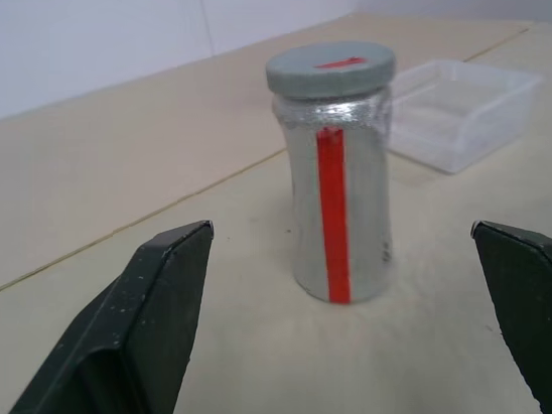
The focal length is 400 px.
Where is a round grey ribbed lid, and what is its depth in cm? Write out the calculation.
Pixel: (345, 69)
Edges: (267, 75), (394, 64)
Apparent size = sqrt((394 - 267)^2 + (75 - 64)^2) = 127 px
Real size ≈ 4.7 cm
Distance from the camera = focal length * real size / apparent size = 400 * 4.7 / 127 = 14.8 cm
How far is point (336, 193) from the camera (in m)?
0.162
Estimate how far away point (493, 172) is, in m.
0.269
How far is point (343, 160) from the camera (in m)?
0.154
